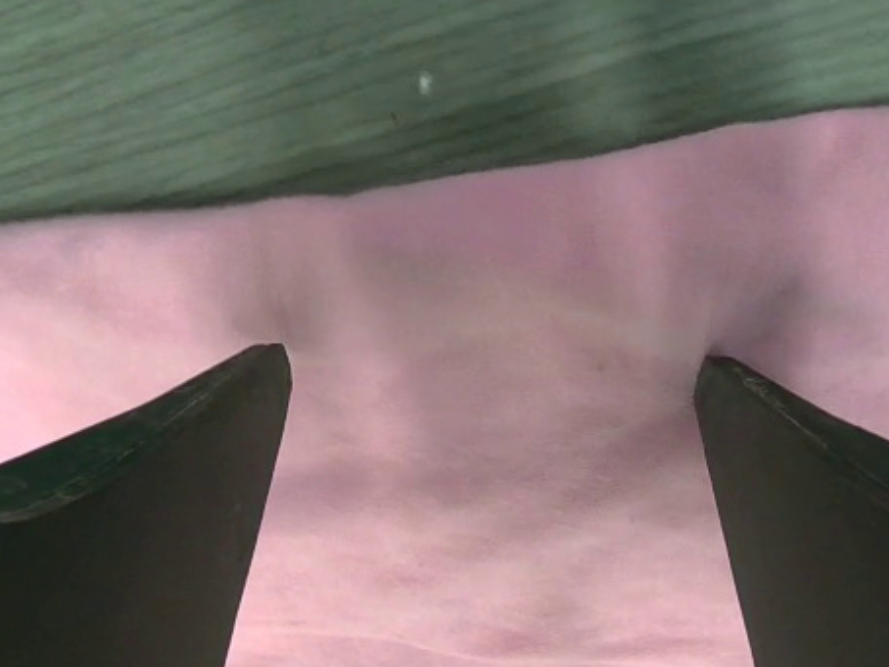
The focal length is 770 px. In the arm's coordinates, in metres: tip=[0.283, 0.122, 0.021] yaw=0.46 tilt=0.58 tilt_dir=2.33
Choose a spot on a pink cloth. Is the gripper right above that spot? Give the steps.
Pink cloth: pixel (489, 573)
Spot straight below the gripper: (499, 354)
Error right in the picture ≈ -0.002 m
Error up in the picture ≈ -0.056 m
Picture right, in the arm's axes = (cos(yaw), sin(yaw)) = (cos(0.46), sin(0.46)) = (0.896, 0.444)
Picture up, in the arm's axes = (-sin(yaw), cos(yaw)) = (-0.444, 0.896)
Move = error right · picture right + error up · picture up = -0.002 · (0.896, 0.444) + (-0.056) · (-0.444, 0.896) = (0.023, -0.051) m
New position = tip + move = (0.283, 0.122) + (0.023, -0.051) = (0.306, 0.071) m
Length of the move = √(0.023² + (-0.051)²) = 0.056 m
Lined up (within 0.02 m)? 0.056 ≥ 0.02, so no
